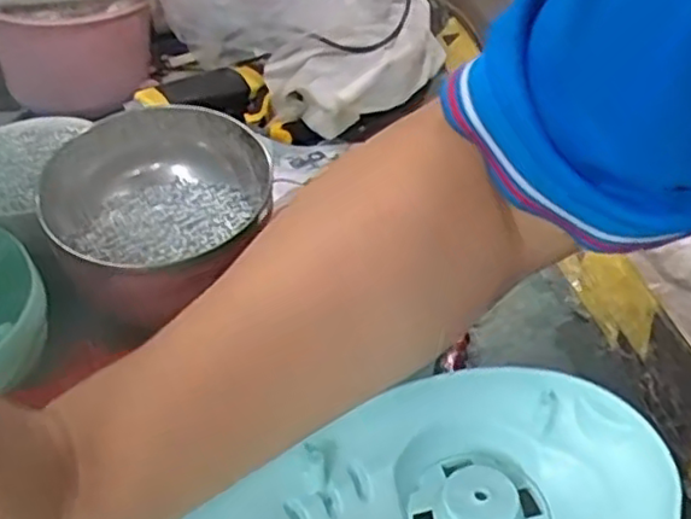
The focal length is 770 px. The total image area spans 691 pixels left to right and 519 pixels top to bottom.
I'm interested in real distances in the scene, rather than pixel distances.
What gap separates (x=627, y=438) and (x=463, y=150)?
0.126m

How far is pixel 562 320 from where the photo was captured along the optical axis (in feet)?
1.586

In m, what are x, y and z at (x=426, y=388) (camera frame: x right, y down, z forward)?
(0.032, 0.050, 0.303)

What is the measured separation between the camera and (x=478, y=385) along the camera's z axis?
308mm

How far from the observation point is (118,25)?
565 mm

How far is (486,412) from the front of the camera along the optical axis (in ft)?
1.020

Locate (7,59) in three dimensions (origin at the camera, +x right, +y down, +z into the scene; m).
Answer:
(-0.236, -0.140, 0.536)

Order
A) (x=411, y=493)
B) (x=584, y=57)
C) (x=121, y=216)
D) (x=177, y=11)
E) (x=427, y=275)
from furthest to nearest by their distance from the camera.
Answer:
(x=177, y=11) > (x=121, y=216) > (x=411, y=493) > (x=427, y=275) > (x=584, y=57)

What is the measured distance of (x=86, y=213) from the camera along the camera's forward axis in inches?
16.98

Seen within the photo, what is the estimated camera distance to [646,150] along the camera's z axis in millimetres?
248

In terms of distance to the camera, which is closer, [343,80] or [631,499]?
[631,499]

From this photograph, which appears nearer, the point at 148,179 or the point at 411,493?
the point at 411,493

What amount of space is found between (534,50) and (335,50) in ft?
1.209

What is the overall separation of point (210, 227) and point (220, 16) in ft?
0.739

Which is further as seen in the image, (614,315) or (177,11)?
(177,11)

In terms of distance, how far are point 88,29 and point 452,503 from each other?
0.423 meters

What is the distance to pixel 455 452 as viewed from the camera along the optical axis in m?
0.314

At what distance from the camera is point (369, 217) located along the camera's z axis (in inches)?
10.36

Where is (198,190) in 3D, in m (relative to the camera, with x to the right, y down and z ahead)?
(-0.086, -0.040, 0.449)

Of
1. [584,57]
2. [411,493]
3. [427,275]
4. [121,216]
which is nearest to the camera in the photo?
[584,57]

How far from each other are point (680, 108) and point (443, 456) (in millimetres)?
160

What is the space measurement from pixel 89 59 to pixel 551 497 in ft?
1.462

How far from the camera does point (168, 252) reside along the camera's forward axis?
16.16 inches
